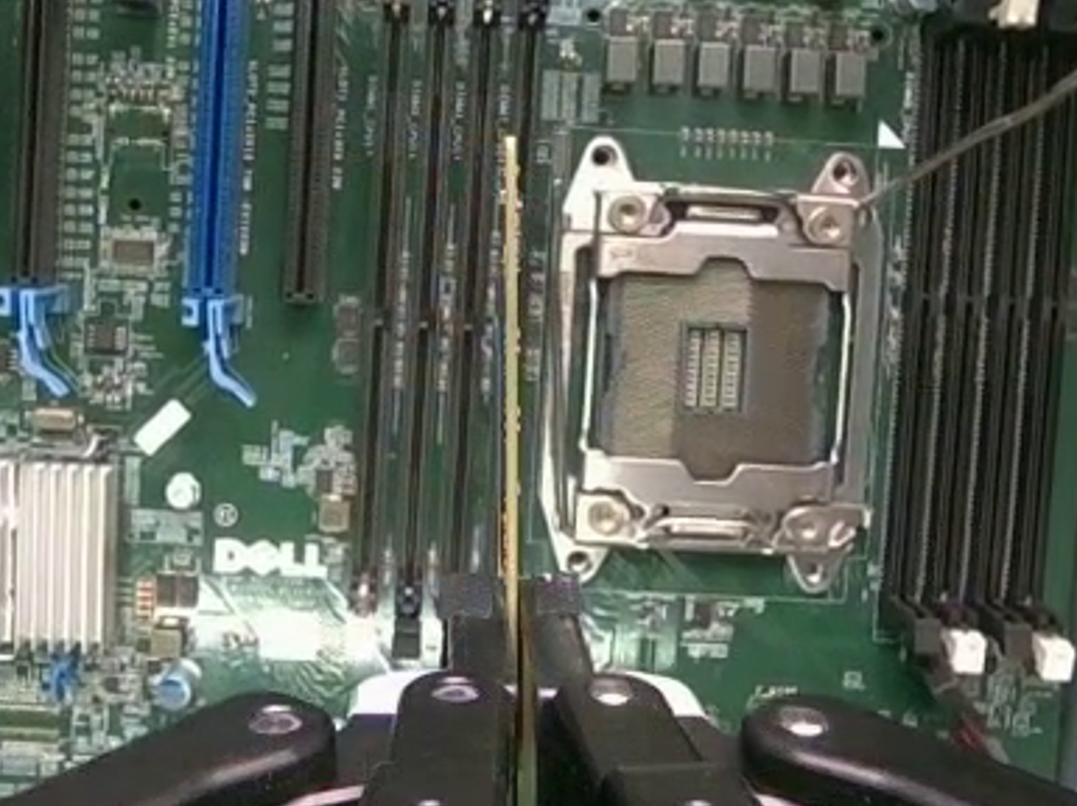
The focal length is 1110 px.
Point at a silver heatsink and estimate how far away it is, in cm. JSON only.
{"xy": [9, 538], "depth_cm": 25.0}
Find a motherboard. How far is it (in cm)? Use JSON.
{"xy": [451, 79], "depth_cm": 25.1}
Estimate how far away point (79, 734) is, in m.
0.257
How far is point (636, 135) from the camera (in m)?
0.255
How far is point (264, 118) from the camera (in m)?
0.253
